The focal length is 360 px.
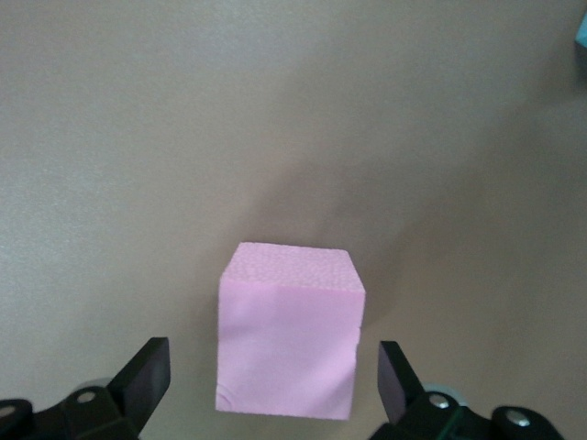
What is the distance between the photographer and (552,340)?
0.250 meters

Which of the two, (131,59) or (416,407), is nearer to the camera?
(416,407)

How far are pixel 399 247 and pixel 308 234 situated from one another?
0.057 meters

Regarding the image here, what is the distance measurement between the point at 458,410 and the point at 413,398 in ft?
0.049

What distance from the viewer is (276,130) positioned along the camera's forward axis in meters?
0.190

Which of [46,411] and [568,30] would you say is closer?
[46,411]

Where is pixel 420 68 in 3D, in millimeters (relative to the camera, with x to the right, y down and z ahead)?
(69, -86, 196)

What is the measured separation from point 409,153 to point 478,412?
193mm

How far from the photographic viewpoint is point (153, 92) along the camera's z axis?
0.176m

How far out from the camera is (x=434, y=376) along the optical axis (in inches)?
9.44

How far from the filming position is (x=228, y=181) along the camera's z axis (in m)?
0.191

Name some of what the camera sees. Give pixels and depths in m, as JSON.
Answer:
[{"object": "light pink block", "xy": [289, 331], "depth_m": 0.145}]

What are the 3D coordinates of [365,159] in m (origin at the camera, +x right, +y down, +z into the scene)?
(0.039, -0.037, 0.201)

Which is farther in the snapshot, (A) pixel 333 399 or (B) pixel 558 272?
(B) pixel 558 272

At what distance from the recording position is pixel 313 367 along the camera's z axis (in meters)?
0.149

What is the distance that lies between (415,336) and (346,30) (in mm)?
188

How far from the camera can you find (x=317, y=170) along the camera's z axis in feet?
0.650

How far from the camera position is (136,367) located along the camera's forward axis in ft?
0.404
